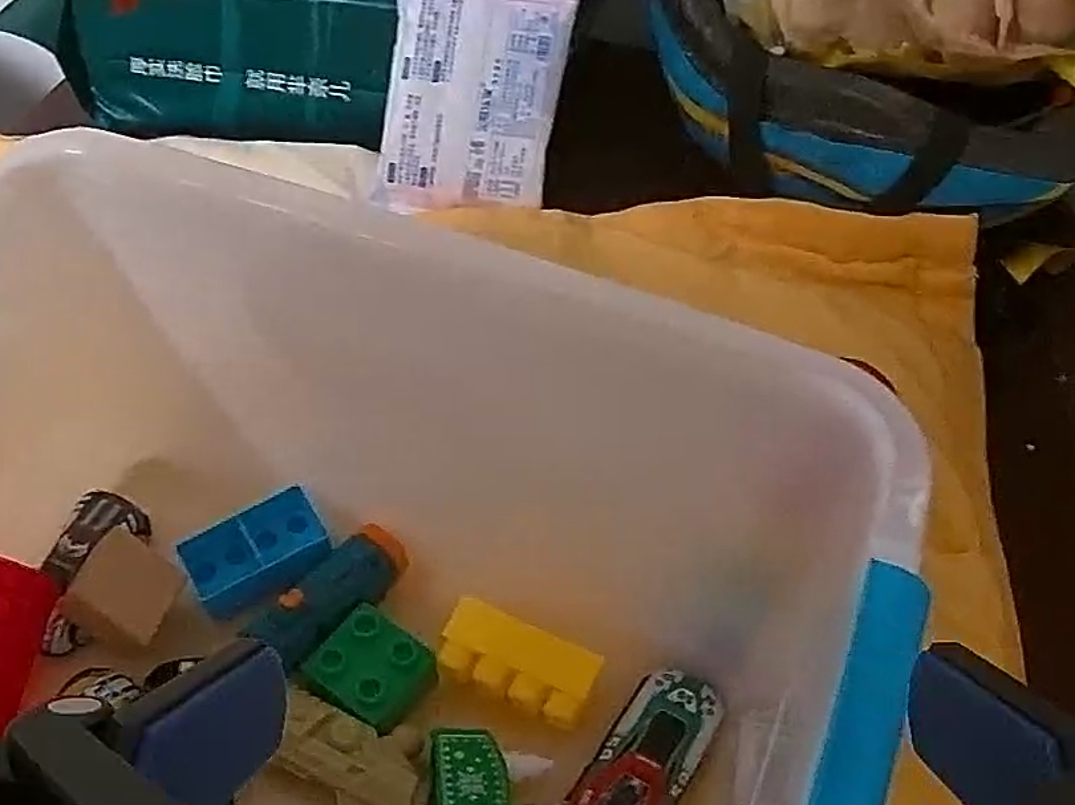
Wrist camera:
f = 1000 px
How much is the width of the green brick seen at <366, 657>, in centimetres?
3.4
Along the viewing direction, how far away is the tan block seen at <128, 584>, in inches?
11.3
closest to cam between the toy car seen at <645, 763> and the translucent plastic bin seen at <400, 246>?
translucent plastic bin
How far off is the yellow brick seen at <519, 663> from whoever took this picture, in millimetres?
287
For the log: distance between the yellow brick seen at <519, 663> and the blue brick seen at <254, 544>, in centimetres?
9.4
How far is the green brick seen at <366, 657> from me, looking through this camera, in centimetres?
28.9
